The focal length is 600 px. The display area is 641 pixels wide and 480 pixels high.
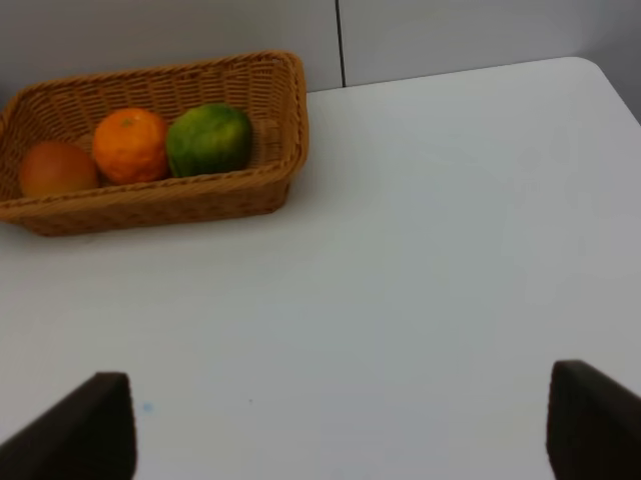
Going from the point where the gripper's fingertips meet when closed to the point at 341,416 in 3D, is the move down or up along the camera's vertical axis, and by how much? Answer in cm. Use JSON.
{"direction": "down", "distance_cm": 8.5}

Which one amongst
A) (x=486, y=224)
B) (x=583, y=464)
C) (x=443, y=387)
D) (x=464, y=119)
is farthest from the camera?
(x=464, y=119)

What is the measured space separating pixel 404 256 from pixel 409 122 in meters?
0.18

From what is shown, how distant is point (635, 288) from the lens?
451mm

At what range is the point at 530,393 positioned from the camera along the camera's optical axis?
1.322 ft

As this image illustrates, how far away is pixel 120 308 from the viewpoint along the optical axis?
1.623 ft

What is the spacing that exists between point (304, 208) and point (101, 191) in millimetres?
174

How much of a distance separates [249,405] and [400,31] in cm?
41.8

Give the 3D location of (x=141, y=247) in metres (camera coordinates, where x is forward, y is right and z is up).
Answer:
(0.541, -0.158, -0.003)

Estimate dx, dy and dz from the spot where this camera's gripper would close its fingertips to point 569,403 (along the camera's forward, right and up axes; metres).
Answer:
(-0.002, 0.044, 0.000)

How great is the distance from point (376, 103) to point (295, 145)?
0.576ft

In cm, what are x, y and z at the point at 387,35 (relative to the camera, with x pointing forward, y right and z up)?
(63.6, 7.2, 21.9)

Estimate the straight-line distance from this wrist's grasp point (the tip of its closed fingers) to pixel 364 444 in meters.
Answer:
0.29

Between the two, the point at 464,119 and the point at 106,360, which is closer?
the point at 106,360

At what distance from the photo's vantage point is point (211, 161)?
53.3 centimetres

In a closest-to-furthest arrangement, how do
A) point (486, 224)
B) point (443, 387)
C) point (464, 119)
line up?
point (443, 387), point (486, 224), point (464, 119)

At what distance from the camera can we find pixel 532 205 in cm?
52.1

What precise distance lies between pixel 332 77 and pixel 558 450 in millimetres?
590

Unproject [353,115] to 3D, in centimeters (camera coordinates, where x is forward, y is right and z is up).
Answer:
(64.3, 3.7, 13.7)

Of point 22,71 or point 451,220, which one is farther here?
point 22,71

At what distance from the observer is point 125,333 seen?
18.75 inches

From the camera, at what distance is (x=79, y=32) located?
2.000ft

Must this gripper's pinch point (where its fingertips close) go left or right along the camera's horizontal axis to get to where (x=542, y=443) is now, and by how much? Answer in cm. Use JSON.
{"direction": "right", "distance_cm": 13.5}

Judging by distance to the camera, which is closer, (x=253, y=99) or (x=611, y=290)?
(x=611, y=290)

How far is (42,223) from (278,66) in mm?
269

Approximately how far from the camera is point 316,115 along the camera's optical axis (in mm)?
650

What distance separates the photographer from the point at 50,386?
0.45m
